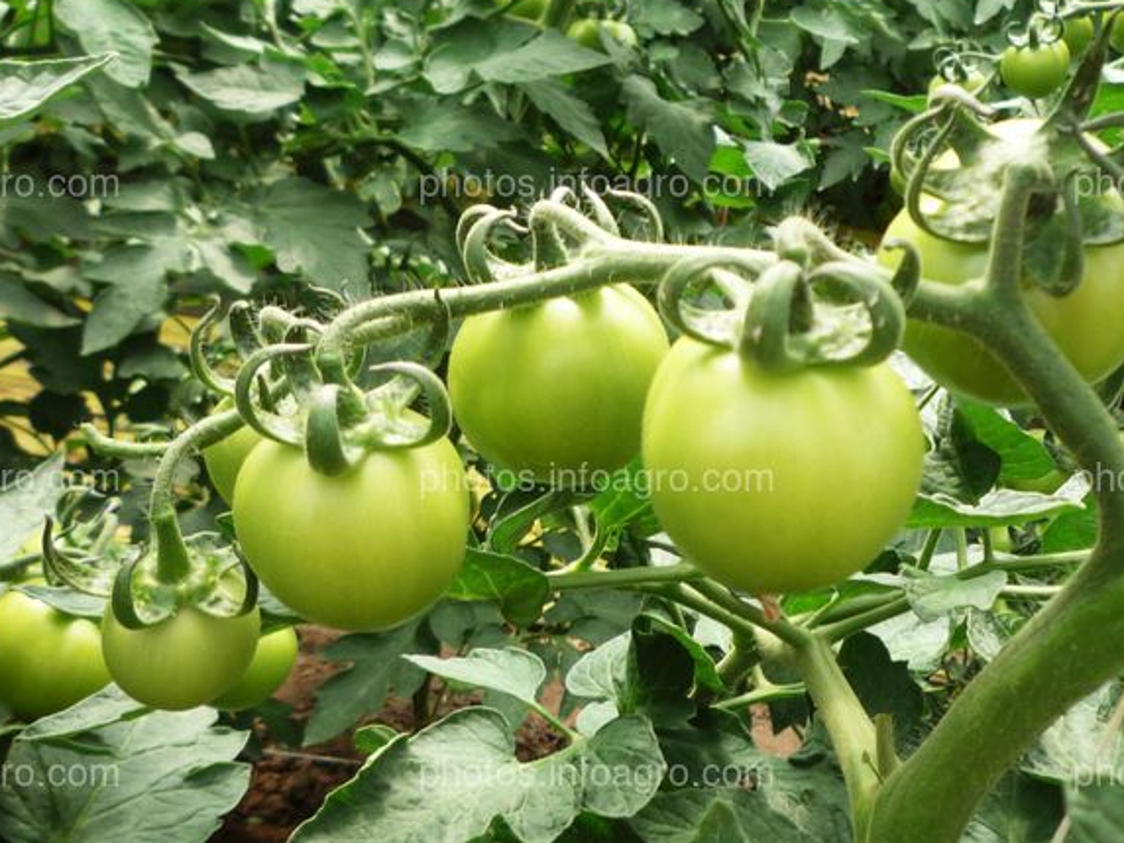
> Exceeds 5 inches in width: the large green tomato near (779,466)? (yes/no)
No.
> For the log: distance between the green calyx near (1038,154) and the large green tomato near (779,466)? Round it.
3 inches.
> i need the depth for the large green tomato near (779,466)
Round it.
17 inches.
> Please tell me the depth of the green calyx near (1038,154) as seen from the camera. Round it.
17 inches.
